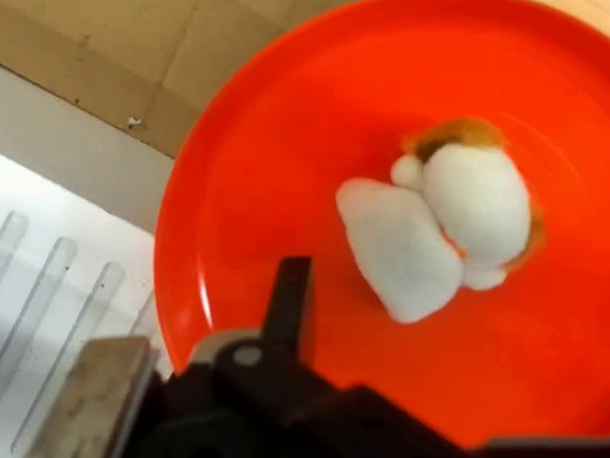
the spot at <369, 107>/the spot at <258, 386> closer to camera: the spot at <258, 386>
depth to the spot at <234, 2>: 14 in
the spot at <293, 158> distance from viewpoint: 10 in
viewer distance to the spot at <202, 396>: 4 in
the spot at <258, 386> → the spot at <544, 139> length: 6 in
Euclidean distance the spot at <293, 158> to the spot at <202, 396>: 6 in
depth to the spot at <544, 139>: 9 in
